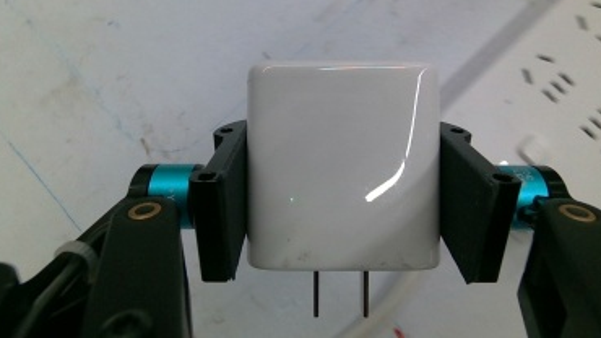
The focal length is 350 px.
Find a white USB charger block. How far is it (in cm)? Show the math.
Pixel: (343, 116)
Edge pixels: (343, 64), (343, 268)
Span in the image = 268 − 64 = 204 px
Physical span ≈ 5.2 cm
Distance = focal length × physical span / span in the image = 350 × 5.2 / 204 = 8.9 cm
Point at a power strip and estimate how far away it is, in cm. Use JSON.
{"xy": [551, 108], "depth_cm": 17.3}
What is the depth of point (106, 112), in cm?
20.3
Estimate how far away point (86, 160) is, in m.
0.198
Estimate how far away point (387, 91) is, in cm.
8.9
